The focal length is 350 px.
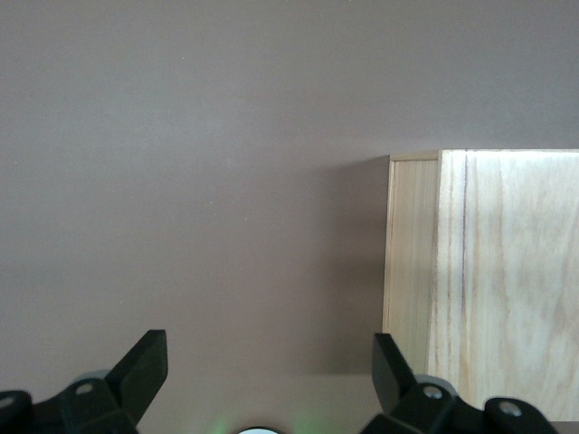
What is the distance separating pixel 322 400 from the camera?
2.200ft

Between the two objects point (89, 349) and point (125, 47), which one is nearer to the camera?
point (125, 47)

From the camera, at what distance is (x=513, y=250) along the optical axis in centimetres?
41.3

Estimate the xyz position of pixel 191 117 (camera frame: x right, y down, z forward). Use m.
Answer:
(-0.171, -0.175, 0.593)

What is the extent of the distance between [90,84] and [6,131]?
16.7 cm

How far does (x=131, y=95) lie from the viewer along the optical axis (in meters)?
0.59

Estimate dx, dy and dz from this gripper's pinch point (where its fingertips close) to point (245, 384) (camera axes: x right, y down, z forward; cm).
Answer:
(-7.9, 25.0, 50.1)

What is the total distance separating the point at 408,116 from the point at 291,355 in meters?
0.48

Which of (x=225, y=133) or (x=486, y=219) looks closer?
(x=486, y=219)

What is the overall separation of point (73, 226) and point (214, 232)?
0.25m

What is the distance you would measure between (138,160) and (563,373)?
0.69 metres

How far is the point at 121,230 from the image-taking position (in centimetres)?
62.0

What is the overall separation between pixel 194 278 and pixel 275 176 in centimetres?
23.4

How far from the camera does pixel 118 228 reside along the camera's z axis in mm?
619

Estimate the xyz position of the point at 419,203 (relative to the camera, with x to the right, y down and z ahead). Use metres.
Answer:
(0.171, -0.023, 0.471)

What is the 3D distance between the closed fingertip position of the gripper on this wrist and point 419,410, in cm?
7.9

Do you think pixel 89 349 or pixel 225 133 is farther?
pixel 89 349

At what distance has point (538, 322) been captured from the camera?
0.43 meters

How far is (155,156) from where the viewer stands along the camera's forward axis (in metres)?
0.60

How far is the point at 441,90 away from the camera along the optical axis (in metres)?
0.59

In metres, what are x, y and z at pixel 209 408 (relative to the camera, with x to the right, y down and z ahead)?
(-0.160, 0.361, 0.671)

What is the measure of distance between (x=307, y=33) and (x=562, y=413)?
655 millimetres

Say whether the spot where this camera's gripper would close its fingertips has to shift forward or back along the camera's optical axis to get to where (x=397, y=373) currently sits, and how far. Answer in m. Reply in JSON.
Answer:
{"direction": "back", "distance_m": 0.045}

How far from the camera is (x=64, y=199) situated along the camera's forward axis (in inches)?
24.04

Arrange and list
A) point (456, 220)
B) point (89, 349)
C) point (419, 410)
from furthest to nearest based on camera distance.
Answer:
point (89, 349) > point (456, 220) > point (419, 410)

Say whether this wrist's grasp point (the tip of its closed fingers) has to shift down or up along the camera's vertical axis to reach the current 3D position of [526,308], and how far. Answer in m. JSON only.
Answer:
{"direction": "down", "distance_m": 0.045}

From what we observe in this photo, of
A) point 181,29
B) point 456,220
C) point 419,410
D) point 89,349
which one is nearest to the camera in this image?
point 419,410
